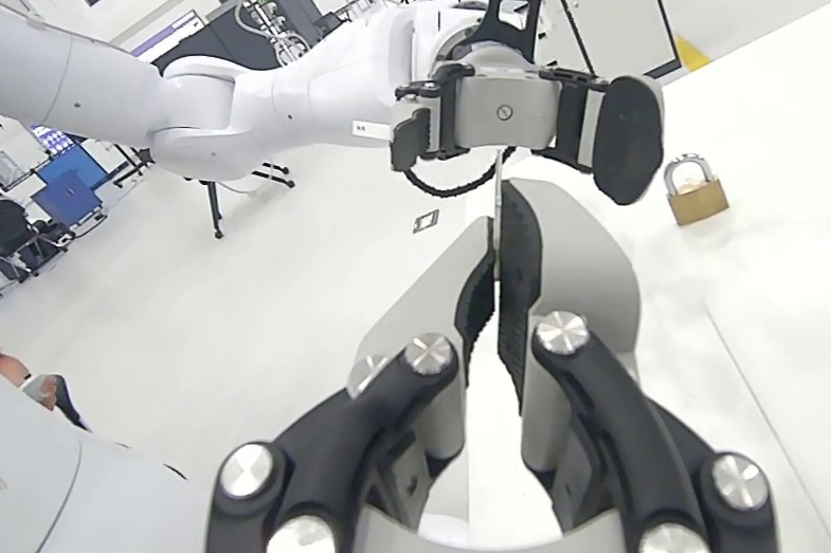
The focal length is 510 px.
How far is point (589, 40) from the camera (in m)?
1.942
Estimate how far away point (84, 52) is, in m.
0.410
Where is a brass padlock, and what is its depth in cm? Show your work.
Pixel: (700, 199)
Opposite edges: (668, 196), (718, 178)
Size in the image = sqrt((718 - 668)^2 + (196 - 178)^2) = 53 px
True size ≈ 4.1 cm
Depth = focal length * true size / size in the image = 510 * 4.1 / 53 = 39.5 cm
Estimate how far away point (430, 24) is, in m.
0.404
